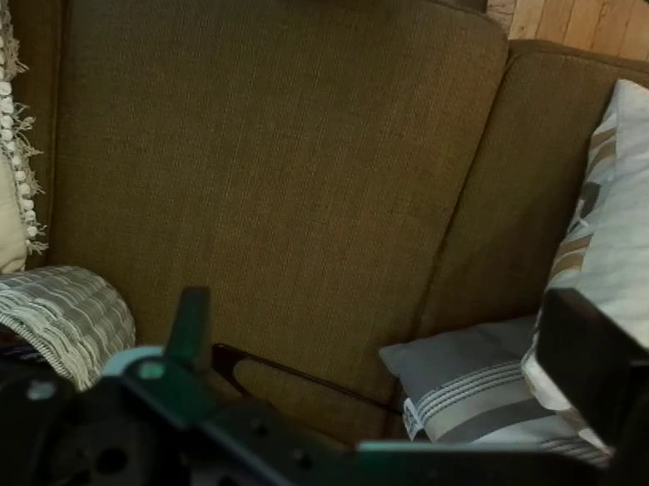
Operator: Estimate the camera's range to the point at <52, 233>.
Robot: Depth: 794mm.
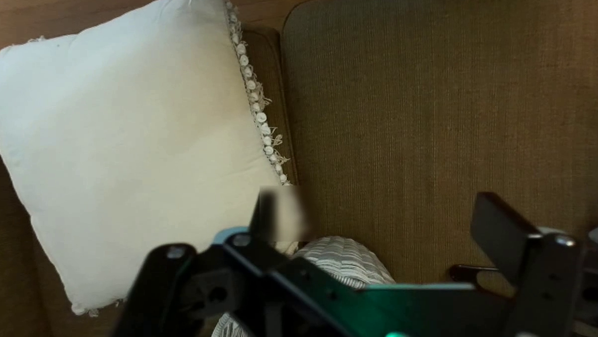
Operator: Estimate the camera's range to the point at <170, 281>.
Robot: Depth: 95mm.
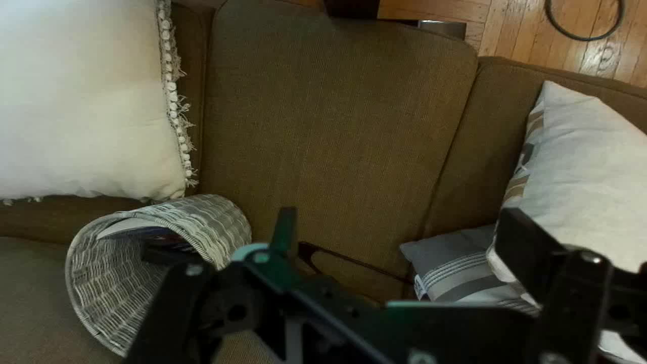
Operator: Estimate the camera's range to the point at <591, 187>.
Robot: Depth: 557mm.
